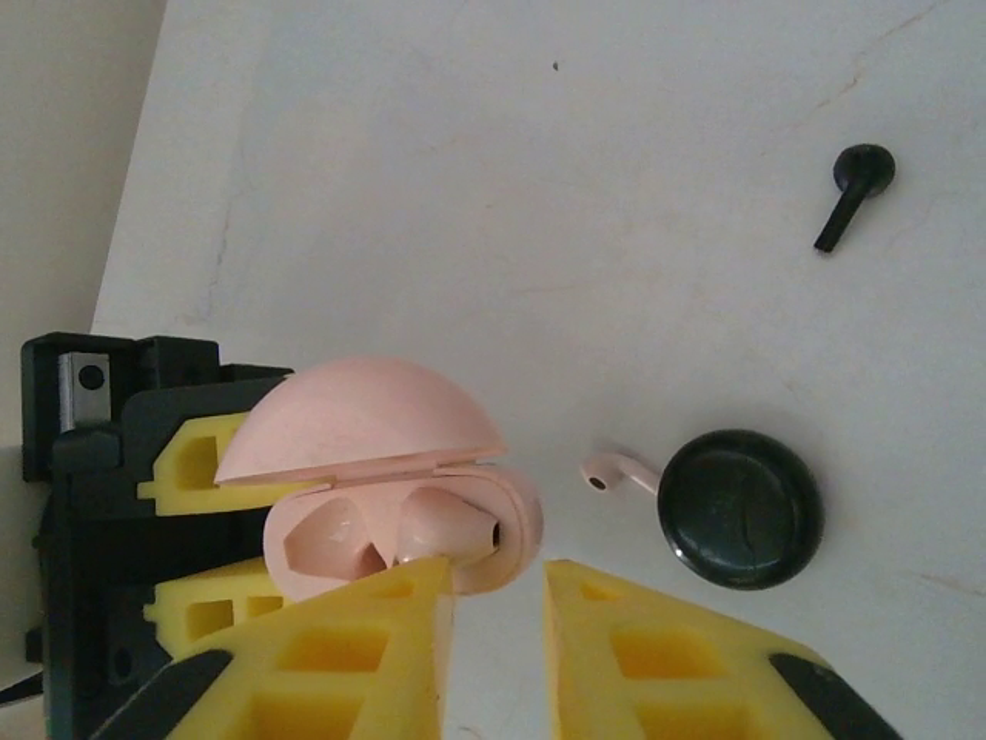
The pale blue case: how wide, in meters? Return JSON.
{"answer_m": null}
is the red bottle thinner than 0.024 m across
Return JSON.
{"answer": null}
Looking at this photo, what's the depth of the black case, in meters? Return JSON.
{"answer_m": 0.180}
